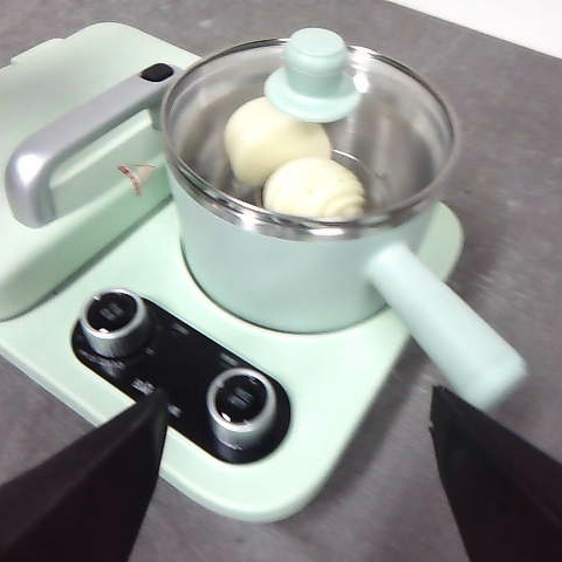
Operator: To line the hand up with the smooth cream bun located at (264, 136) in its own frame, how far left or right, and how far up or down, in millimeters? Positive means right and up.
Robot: -21, 38
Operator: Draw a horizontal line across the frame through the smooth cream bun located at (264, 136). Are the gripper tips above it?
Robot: nope
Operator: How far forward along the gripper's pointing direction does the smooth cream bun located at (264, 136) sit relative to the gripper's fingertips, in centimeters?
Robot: 21.3
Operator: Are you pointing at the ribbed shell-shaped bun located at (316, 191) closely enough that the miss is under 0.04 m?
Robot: yep
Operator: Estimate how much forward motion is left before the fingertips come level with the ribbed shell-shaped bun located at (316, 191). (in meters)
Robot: 0.178
